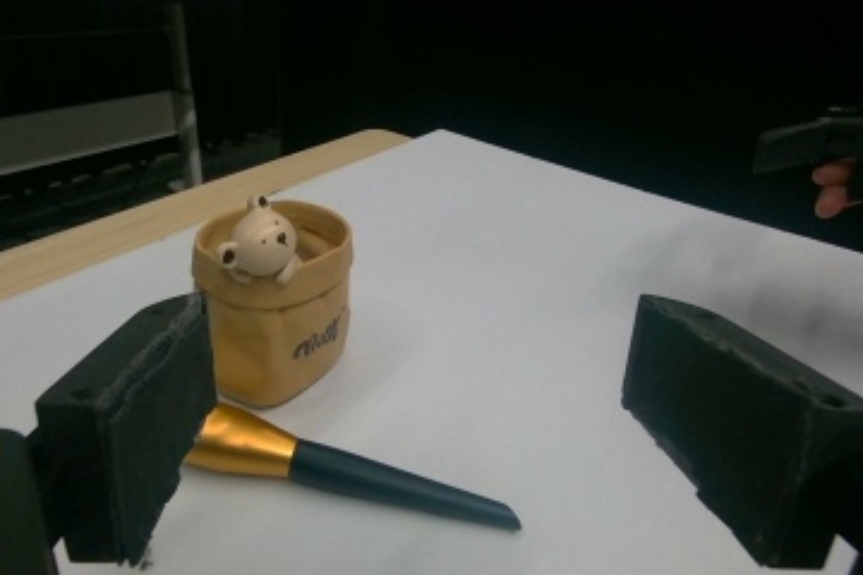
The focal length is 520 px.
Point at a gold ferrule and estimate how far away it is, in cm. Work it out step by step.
Pixel: (240, 446)
Endpoints: (235, 473), (250, 413)
Apparent size = sqrt((250 - 235)**2 + (473 - 413)**2) = 62 px
Physical size ~ 2.6 cm
Depth = focal length * physical size / apparent size = 520 * 2.6 / 62 = 21.8 cm
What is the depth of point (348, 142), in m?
0.648
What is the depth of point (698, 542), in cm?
22.1
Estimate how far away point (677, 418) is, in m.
0.076
